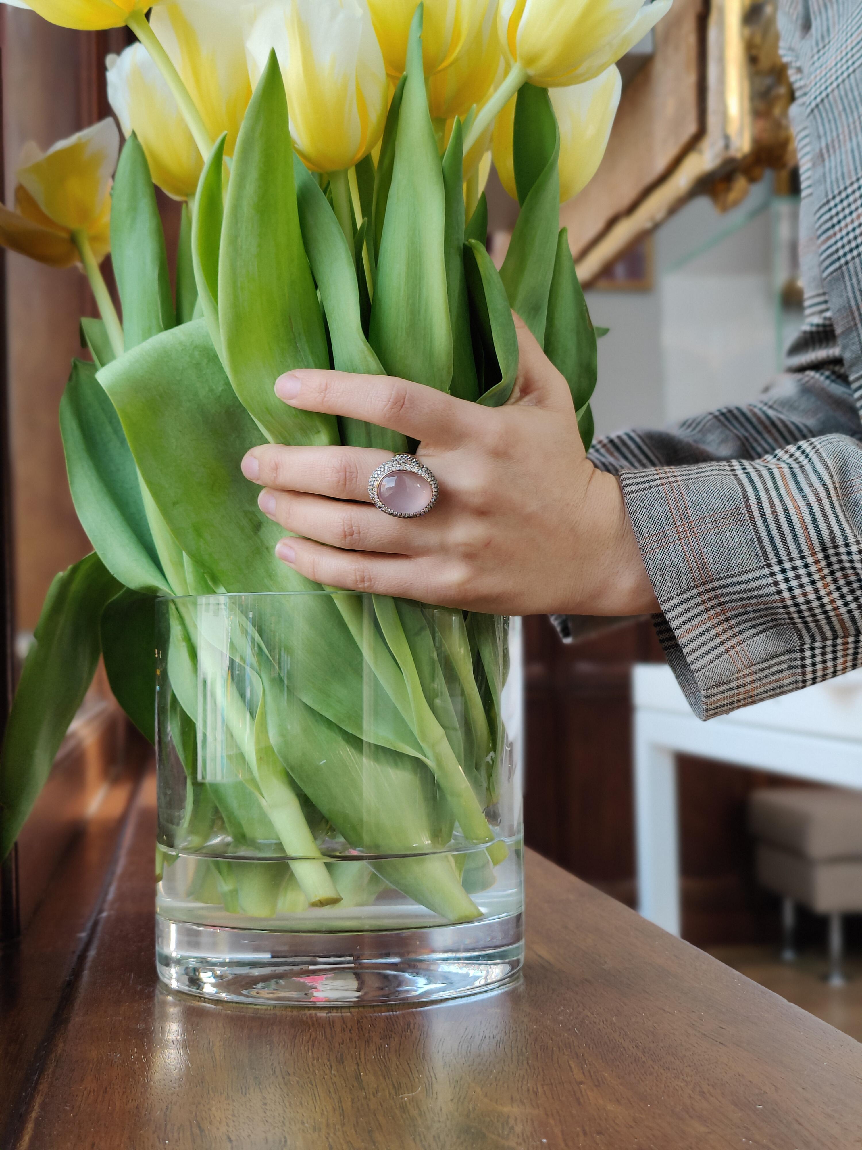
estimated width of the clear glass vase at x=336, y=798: 14.8 cm.
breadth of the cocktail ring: 2.7 cm.
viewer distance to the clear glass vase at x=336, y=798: 63.1 cm.
